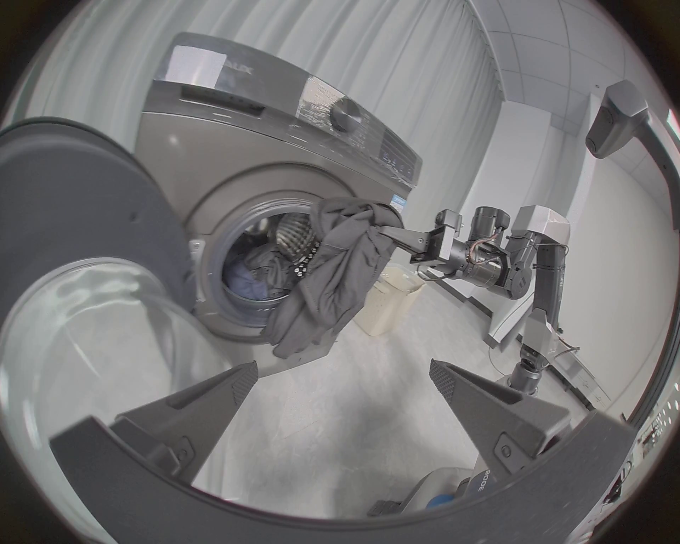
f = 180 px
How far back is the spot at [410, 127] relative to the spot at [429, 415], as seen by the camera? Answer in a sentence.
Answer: It's 321 mm deeper.
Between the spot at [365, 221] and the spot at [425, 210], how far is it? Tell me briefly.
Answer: roughly 1677 mm
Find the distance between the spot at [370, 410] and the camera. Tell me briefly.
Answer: About 619 mm.
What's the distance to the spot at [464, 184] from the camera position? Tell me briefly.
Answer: 1825 mm.
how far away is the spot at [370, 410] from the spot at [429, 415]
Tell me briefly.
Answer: Estimated: 305 mm.
